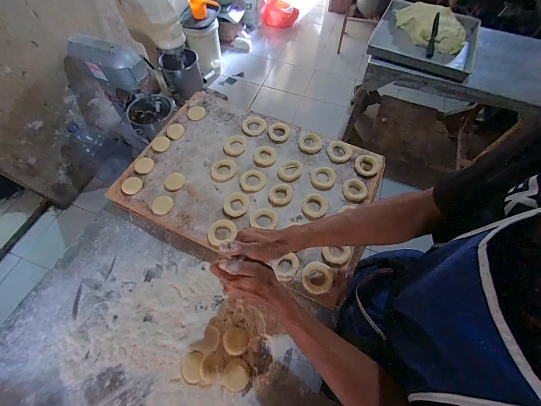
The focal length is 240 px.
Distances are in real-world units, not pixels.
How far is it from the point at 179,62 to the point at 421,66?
1468 mm

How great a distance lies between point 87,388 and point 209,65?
2.37 m

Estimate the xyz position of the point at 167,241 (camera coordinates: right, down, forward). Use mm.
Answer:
(-249, 92, 573)

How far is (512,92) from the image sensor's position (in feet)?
3.87

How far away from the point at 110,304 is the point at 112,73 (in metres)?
1.32

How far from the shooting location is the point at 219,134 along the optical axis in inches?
26.59

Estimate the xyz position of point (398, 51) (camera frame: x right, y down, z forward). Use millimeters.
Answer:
(654, -776, 1212)

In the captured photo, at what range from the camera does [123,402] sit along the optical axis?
1.424ft

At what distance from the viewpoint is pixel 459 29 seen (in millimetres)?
1287

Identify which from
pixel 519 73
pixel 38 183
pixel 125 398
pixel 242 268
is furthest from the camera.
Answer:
pixel 38 183

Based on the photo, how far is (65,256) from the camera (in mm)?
549

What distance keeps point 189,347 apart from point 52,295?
0.33m

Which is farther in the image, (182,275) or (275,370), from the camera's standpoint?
(182,275)

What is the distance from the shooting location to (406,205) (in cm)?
40.8

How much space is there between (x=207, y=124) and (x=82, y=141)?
125.3 centimetres

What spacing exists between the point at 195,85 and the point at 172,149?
4.558 ft

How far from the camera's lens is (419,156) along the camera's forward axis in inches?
63.79

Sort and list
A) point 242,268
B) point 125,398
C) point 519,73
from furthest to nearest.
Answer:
point 519,73
point 125,398
point 242,268

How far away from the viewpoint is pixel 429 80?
3.968 feet

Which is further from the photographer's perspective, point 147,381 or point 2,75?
point 2,75

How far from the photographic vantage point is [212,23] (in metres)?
2.10

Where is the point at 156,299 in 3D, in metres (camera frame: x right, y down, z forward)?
(-0.246, 0.209, 0.511)

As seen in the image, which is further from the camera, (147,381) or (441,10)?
(441,10)
